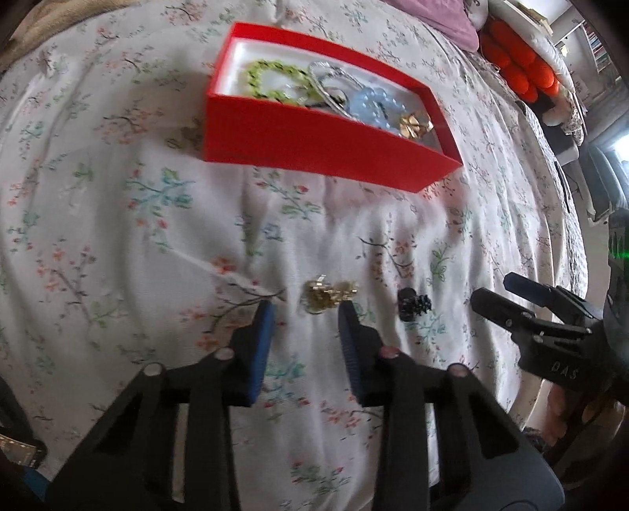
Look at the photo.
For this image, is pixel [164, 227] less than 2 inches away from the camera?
no
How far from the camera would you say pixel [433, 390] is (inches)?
2.5
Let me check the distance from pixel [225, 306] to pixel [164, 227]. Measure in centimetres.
5.6
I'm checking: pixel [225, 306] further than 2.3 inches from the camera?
yes
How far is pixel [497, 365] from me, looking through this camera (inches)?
6.7
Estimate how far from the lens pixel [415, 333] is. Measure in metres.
0.161
